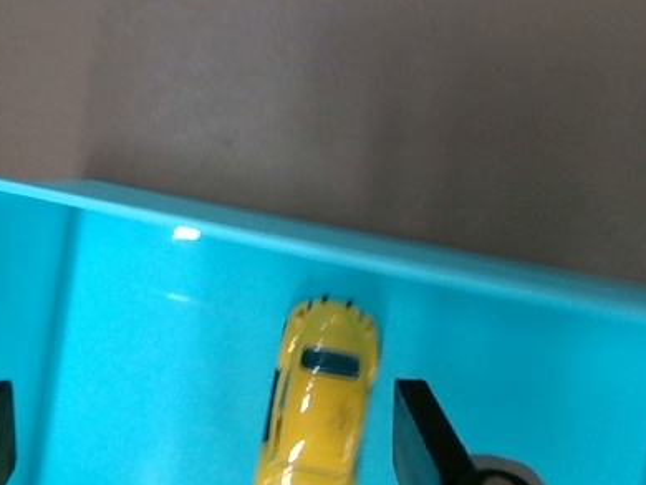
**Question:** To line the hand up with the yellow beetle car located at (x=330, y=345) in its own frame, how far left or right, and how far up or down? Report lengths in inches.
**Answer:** right: 1.8, down: 1.1

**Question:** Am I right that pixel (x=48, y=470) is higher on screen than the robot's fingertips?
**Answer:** No

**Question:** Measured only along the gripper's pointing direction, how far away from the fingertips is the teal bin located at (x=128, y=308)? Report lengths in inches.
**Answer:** 5.4

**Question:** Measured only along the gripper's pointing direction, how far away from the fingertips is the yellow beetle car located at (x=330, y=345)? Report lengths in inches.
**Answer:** 3.9

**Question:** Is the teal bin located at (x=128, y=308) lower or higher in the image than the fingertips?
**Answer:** Higher

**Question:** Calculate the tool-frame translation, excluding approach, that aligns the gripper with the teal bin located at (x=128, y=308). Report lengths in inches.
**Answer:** left: 1.8, down: 1.0

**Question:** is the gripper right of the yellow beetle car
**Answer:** No

